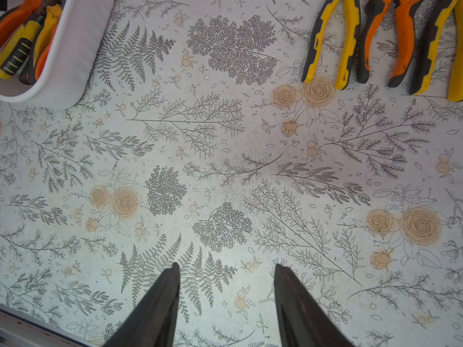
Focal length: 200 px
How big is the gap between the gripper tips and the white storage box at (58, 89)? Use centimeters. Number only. 30.6
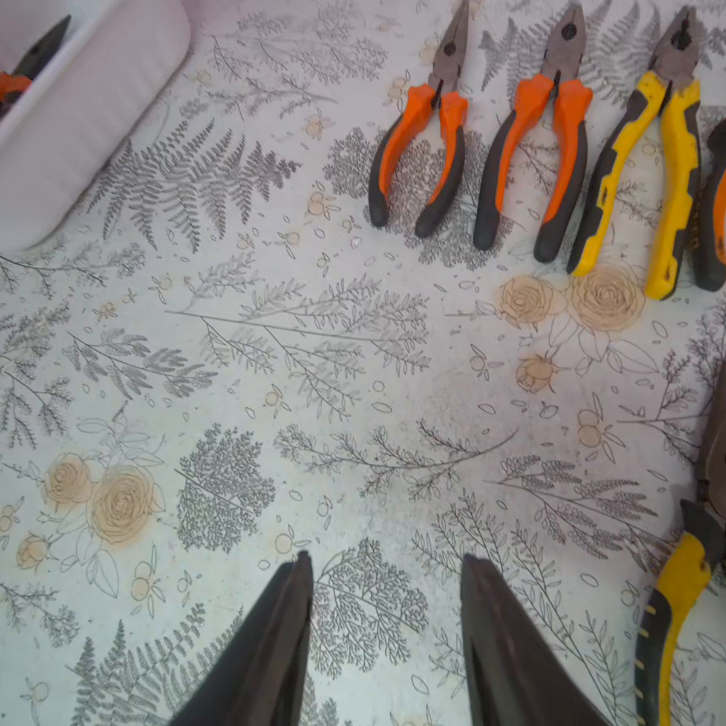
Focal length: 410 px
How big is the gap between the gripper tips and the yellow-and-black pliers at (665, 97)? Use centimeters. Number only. 28.6
